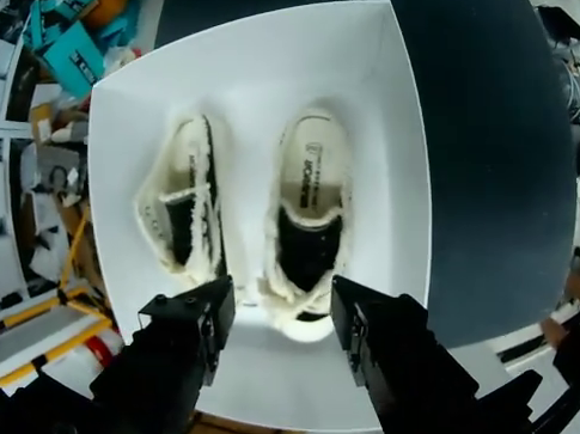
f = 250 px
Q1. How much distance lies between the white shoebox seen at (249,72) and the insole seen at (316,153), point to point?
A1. 116 mm

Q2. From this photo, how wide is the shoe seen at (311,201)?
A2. 71 mm

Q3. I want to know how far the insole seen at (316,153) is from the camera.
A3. 261 mm

